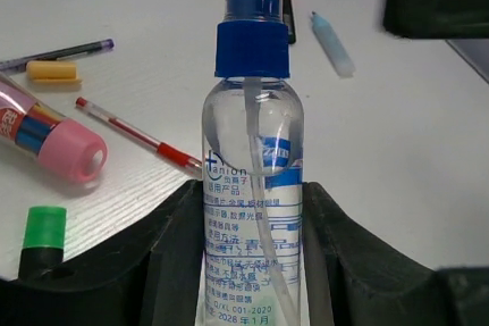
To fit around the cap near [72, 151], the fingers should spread 4.5 cm.
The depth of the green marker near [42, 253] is 30.3 cm.
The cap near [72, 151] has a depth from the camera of 33.0 cm.
